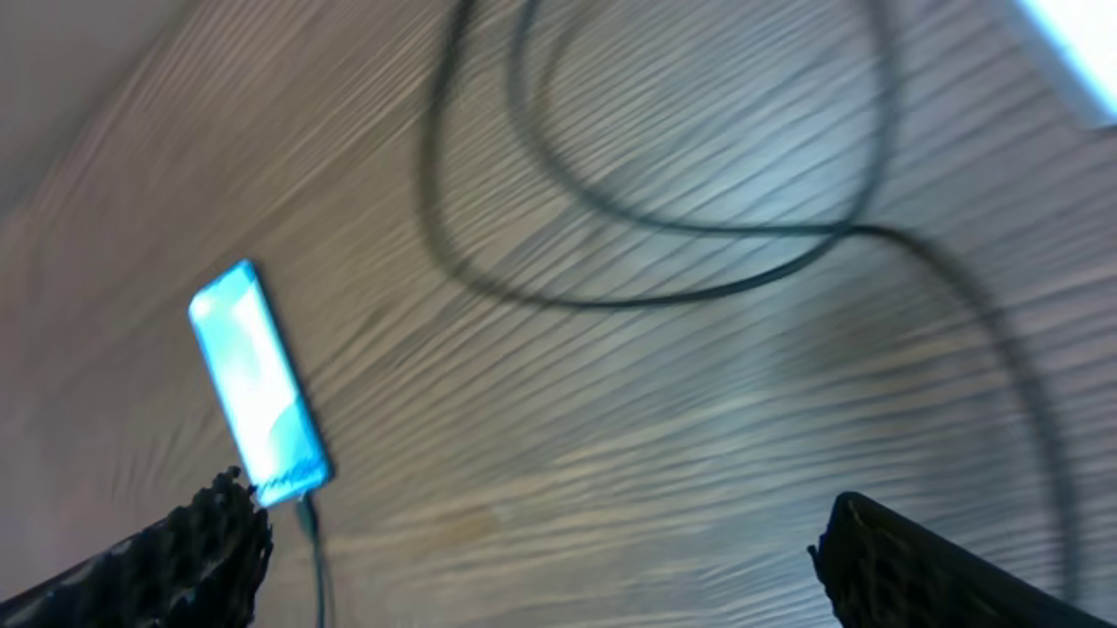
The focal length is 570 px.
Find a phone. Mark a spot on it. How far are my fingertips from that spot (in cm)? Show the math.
Where the fingertips would meet: pixel (552, 519), depth ≈ 9.5 cm
Phone: pixel (276, 438), depth ≈ 37.9 cm
Ahead = object depth - fingertip depth = 37.9 - 9.5 = 28.4 cm
Right of the fingertips ≈ -18.6 cm
Down from the fingertips ≈ 5.1 cm
Total distance = sqrt(ahead^2 + right^2 + down^2) = sqrt(28.4^2 + (-18.6)^2 + 5.1^2) = 34.3 cm
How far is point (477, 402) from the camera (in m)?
0.32
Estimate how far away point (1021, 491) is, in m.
0.22
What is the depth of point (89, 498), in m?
0.50
